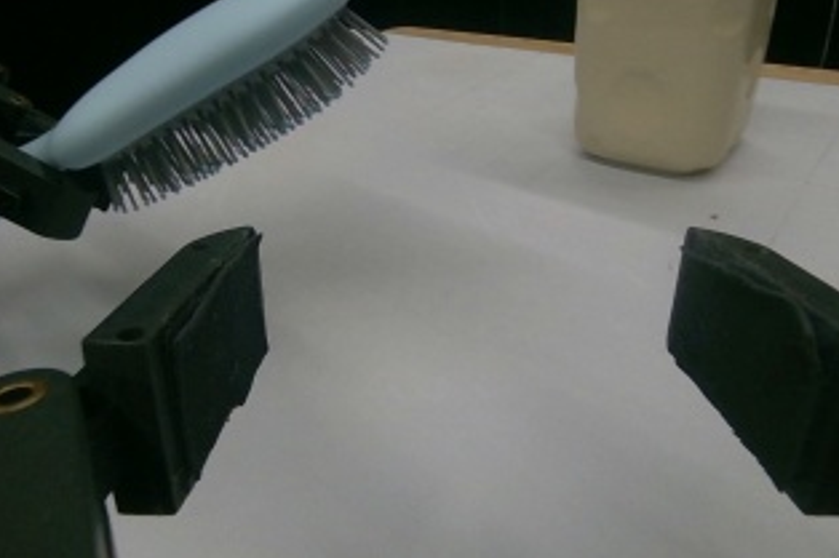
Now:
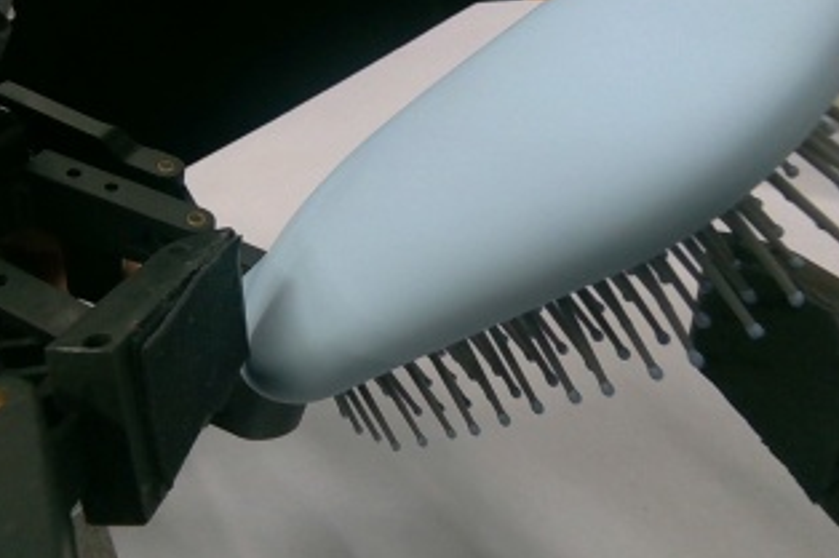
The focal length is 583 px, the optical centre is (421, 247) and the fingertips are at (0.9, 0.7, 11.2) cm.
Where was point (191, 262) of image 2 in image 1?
[21, 132]
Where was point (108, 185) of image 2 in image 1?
out of view
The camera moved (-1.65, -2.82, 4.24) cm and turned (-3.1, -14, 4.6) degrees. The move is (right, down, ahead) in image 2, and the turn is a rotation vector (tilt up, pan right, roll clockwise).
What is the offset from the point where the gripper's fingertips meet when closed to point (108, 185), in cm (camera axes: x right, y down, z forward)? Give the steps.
In image 1: out of view, so can't triangulate
Estimated depth: about 15.1 cm
Right of the camera = (x - centre x) * depth / focal length = (108 - 421) * 15.1 / 583 = -8.1 cm
Down from the camera = (y - centre y) * depth / focal length = (185 - 247) * 15.1 / 583 = -1.6 cm
From the fingertips = (right, down, depth) - fingertips = (-8.1, -1.6, 15.1) - (0.9, 0.7, 11.2) = (-9.0, -2.3, 3.9) cm
Is that point where the fingertips would close? no
